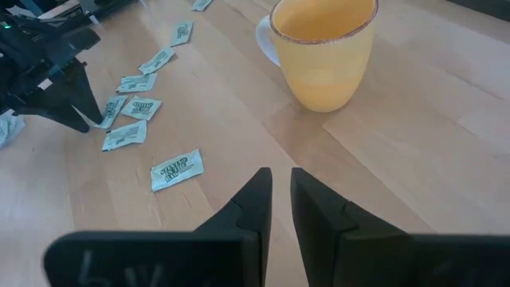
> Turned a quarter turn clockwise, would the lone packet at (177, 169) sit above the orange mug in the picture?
Yes.
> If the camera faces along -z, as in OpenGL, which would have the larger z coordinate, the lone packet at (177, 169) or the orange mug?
The orange mug.
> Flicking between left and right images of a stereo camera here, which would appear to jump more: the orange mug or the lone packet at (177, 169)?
The orange mug.
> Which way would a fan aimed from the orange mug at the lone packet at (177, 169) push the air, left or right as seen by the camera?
Left.
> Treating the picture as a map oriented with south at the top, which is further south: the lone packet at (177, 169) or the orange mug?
The orange mug.
